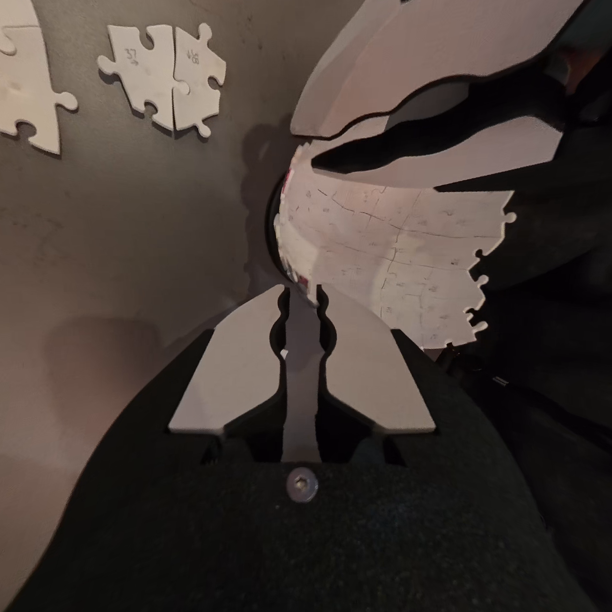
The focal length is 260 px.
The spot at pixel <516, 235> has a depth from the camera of 28.3 centimetres.
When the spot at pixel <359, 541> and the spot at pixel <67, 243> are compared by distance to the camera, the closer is the spot at pixel <359, 541>.
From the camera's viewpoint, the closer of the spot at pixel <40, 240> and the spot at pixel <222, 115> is the spot at pixel <40, 240>.
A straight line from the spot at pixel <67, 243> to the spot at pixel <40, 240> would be 0.9 centimetres long.
